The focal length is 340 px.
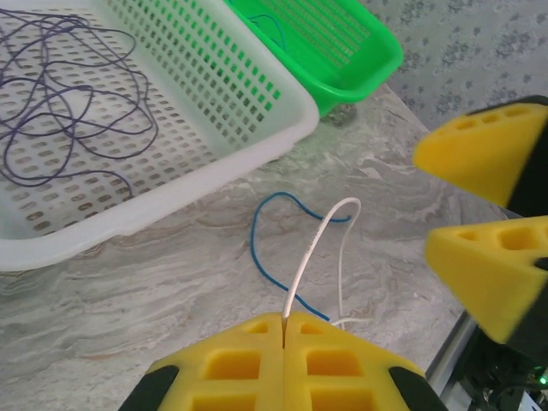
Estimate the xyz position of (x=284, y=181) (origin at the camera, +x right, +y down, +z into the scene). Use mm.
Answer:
(7, -28, 380)

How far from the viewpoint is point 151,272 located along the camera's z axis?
10.36 inches

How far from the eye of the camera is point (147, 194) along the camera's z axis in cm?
18.0

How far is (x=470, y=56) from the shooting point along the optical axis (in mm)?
587

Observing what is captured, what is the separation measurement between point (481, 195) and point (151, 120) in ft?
0.956

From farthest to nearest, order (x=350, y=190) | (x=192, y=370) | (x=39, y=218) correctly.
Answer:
1. (x=350, y=190)
2. (x=39, y=218)
3. (x=192, y=370)

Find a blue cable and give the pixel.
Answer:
[253, 247]

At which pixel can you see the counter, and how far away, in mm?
(128,300), 245 mm

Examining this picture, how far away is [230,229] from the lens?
31.5cm

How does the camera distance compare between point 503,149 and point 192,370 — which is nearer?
point 192,370

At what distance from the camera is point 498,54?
55.9 cm

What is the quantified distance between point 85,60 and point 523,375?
0.575 metres

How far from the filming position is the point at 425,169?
7.55 inches

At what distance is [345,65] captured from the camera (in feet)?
1.764

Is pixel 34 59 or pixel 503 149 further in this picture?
pixel 34 59

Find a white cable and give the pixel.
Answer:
(311, 247)

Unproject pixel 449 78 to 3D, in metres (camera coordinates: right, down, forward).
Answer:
(0.319, -0.239, 0.622)

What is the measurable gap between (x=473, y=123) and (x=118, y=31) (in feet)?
1.217

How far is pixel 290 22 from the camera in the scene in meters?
0.550

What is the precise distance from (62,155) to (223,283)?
0.169 metres
